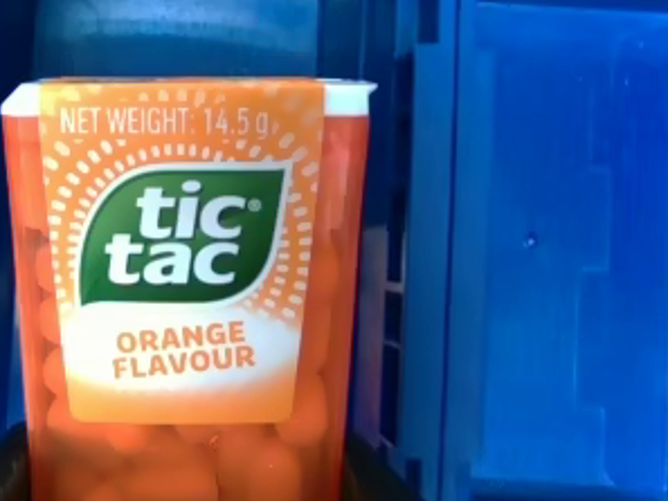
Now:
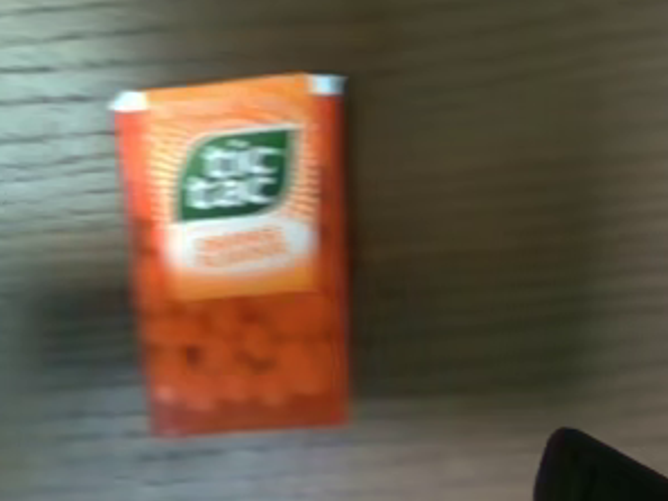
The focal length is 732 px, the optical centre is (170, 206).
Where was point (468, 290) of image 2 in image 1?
out of view
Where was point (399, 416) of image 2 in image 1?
out of view
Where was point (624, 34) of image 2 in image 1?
out of view
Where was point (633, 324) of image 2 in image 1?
out of view
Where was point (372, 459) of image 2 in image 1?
out of view
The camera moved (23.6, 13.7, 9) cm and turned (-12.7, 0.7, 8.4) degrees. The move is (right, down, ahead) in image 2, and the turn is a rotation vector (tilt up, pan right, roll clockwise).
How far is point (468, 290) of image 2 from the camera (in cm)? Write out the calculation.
Same point in image 1: out of view, so can't triangulate
Estimated depth ~ 14.3 cm
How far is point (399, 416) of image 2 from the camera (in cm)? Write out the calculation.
Same point in image 1: out of view, so can't triangulate
Estimated depth ~ 14.8 cm
